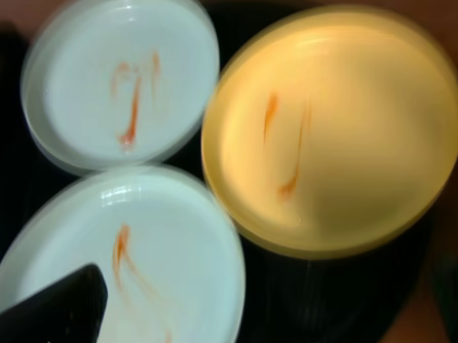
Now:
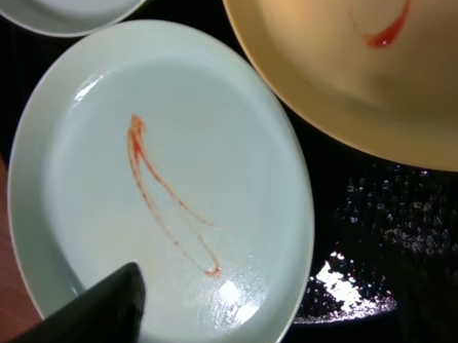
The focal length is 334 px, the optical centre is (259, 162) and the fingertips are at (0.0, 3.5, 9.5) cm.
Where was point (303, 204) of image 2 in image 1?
[236, 292]
